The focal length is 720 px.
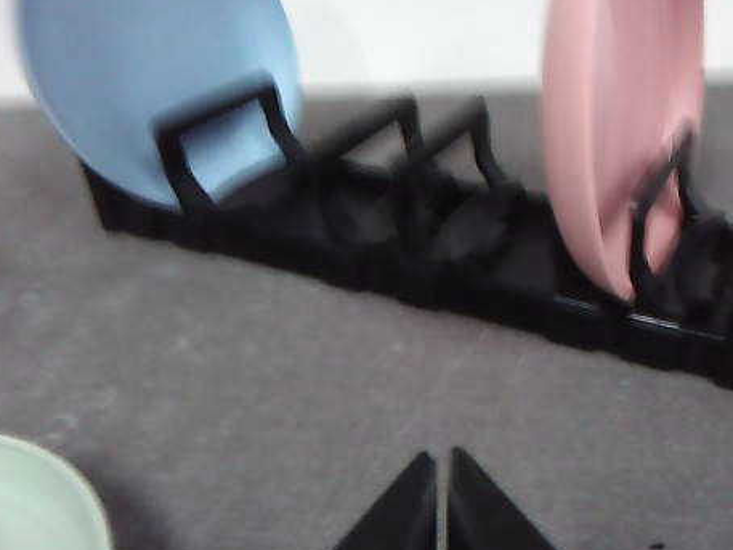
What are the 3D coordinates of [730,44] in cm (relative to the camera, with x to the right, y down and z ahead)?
(33.4, -21.3, 64.9)

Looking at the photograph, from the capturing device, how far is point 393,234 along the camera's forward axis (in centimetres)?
38.1

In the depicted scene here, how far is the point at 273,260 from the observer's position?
1.405 feet

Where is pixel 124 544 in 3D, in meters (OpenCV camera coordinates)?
(-0.086, 0.097, 0.269)

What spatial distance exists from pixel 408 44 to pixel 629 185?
37.5 centimetres

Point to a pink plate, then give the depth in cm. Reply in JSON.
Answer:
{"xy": [618, 97], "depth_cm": 36.0}

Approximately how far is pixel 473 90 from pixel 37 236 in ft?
1.299

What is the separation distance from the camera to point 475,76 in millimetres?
704

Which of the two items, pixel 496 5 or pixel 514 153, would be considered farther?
pixel 496 5

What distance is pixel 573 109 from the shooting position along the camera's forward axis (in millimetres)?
253

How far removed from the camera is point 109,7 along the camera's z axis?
45.3 cm

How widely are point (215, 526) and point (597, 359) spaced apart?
180 mm

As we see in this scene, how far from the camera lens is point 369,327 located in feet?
1.208

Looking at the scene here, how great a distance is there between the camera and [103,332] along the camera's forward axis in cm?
39.0

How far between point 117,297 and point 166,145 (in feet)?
0.303

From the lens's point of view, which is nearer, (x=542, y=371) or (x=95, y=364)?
(x=542, y=371)

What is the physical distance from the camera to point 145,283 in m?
0.430

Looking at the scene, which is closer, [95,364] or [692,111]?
[95,364]
